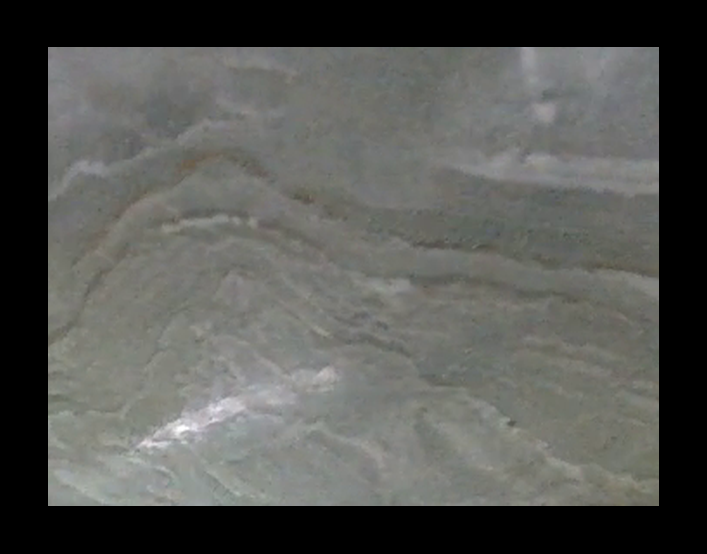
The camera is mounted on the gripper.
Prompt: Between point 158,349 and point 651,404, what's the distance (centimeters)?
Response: ~6.2 centimeters

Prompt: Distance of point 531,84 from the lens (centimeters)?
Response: ~7.1 centimeters

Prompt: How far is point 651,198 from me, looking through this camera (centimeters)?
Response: ~7.6 centimeters

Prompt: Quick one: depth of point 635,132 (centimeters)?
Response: ~7.3 centimeters

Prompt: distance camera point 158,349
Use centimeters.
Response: ~8.5 centimeters

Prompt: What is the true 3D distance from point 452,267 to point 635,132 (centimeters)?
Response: ~2.3 centimeters

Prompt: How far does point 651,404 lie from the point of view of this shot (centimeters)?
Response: ~8.6 centimeters

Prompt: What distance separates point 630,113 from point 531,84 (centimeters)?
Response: ~1.0 centimeters

